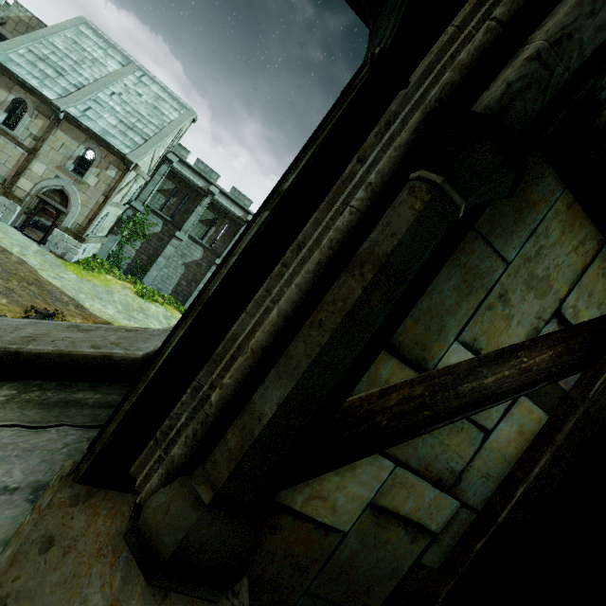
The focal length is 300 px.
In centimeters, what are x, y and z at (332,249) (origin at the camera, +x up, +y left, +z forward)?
(17, -10, 97)

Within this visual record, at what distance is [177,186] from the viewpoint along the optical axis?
24.2 m

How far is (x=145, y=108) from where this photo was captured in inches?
812

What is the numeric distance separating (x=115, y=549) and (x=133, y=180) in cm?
2471

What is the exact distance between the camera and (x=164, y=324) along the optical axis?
2011cm

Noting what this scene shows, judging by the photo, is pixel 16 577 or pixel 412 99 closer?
pixel 16 577

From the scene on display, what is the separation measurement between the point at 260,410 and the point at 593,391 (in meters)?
1.88

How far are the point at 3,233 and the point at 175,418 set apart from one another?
23.1 m

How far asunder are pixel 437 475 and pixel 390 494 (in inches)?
11.1

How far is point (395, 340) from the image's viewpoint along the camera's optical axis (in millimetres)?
1333

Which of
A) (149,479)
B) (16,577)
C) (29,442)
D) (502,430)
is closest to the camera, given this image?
(16,577)

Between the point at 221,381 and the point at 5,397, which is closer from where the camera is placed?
the point at 221,381

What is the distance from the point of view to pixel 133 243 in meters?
23.9

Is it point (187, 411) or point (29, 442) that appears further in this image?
point (29, 442)

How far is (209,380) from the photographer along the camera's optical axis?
109cm

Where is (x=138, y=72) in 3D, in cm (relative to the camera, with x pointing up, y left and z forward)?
(1616, 1151, 2123)

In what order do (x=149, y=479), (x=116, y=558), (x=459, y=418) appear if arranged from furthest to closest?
1. (x=459, y=418)
2. (x=149, y=479)
3. (x=116, y=558)

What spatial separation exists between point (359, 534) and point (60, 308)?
677 inches

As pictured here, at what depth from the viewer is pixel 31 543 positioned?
2.79 feet

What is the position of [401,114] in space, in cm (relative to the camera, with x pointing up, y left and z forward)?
(67, -35, 107)

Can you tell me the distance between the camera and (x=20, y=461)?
1.17 metres

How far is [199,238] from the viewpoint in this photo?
25312 millimetres

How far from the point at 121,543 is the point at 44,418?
84 cm
